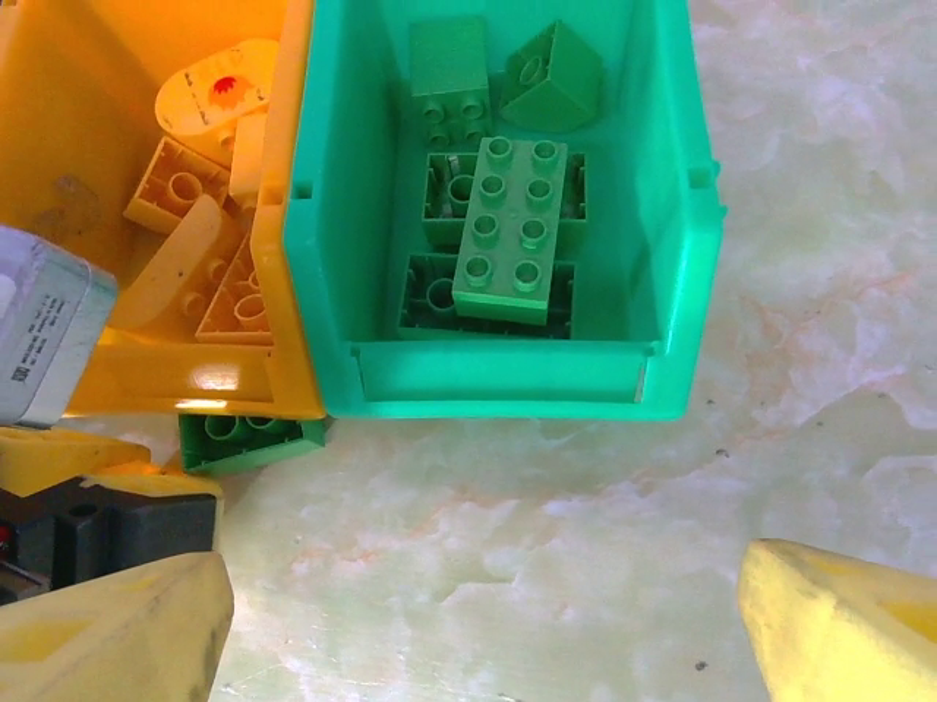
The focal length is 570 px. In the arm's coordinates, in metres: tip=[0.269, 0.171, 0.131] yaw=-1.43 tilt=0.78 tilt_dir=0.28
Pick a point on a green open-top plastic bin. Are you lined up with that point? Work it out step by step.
Green open-top plastic bin: at (646, 255)
Spot straight below the gripper: (528, 562)
Error right in the picture: about 0.047 m
Error up in the picture: about 0.097 m
Picture right, in the arm's axes = (cos(yaw), sin(yaw)) = (cos(-1.43), sin(-1.43)) = (0.140, -0.990)
Picture up, in the arm's axes = (-sin(yaw), cos(yaw)) = (0.990, 0.140)
Move = error right * picture right + error up * picture up = 0.047 * (0.140, -0.990) + 0.097 * (0.990, 0.140) = (0.103, -0.033) m
Goal = tip + move = (0.269, 0.171) + (0.103, -0.033) = (0.372, 0.138) m
Distance to move = sqrt(0.103^2 + (-0.033)^2) = 0.108 m
Lined up (within 0.02 m)? 0.108 >= 0.02, so no
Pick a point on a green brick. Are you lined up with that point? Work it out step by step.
Green brick: at (513, 220)
Spot straight below the gripper: (528, 562)
Error right in the picture: about 0.003 m
Error up in the picture: about 0.110 m
Picture right, in the arm's axes = (cos(yaw), sin(yaw)) = (cos(-1.43), sin(-1.43)) = (0.140, -0.990)
Picture up, in the arm's axes = (-sin(yaw), cos(yaw)) = (0.990, 0.140)
Move = error right * picture right + error up * picture up = 0.003 * (0.140, -0.990) + 0.110 * (0.990, 0.140) = (0.109, 0.012) m
Goal = tip + move = (0.269, 0.171) + (0.109, 0.012) = (0.378, 0.183) m
Distance to move = sqrt(0.109^2 + 0.012^2) = 0.110 m
Lined up (within 0.02 m)? 0.110 >= 0.02, so no
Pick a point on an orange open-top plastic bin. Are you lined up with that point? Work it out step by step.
Orange open-top plastic bin: at (85, 65)
Spot straight below the gripper: (528, 562)
Error right in the picture: about -0.170 m
Error up in the picture: about 0.197 m
Picture right, in the arm's axes = (cos(yaw), sin(yaw)) = (cos(-1.43), sin(-1.43)) = (0.140, -0.990)
Picture up, in the arm's axes = (-sin(yaw), cos(yaw)) = (0.990, 0.140)
Move = error right * picture right + error up * picture up = -0.170 * (0.140, -0.990) + 0.197 * (0.990, 0.140) = (0.171, 0.196) m
Goal = tip + move = (0.269, 0.171) + (0.171, 0.196) = (0.440, 0.367) m
Distance to move = sqrt(0.171^2 + 0.196^2) = 0.260 m
Lined up (within 0.02 m)? 0.260 >= 0.02, so no
